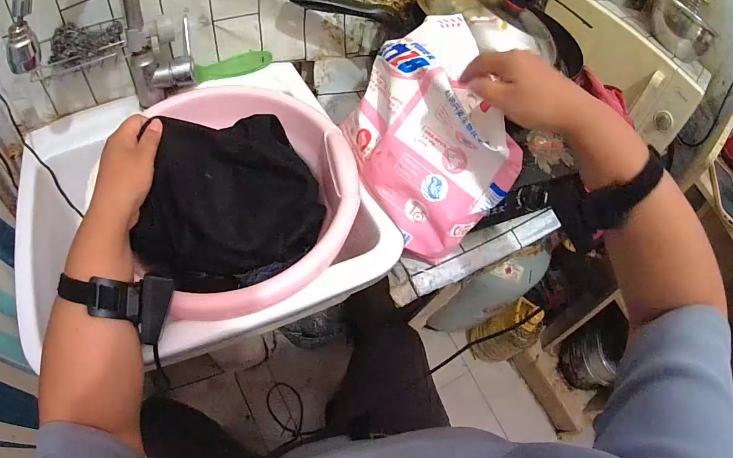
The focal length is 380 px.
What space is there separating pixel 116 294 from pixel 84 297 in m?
0.032

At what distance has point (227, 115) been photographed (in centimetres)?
48.1

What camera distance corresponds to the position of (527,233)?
0.578 m

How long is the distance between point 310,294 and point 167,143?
23.1 cm

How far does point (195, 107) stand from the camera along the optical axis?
47.7cm

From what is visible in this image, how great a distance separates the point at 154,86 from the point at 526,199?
0.584m

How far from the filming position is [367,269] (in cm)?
43.5

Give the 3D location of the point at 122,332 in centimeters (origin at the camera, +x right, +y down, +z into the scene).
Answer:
(-21.3, 9.8, 27.9)

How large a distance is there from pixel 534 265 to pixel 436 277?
1.488ft

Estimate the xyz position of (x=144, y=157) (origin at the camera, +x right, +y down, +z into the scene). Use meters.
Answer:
(-0.214, -0.066, 0.319)

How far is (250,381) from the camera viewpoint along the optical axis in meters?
1.079

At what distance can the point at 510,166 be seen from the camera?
384mm

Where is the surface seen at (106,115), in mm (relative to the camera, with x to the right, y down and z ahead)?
(-399, -166, 465)

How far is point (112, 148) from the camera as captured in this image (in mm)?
306

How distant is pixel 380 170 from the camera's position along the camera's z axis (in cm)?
44.8

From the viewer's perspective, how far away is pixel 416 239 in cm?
46.3
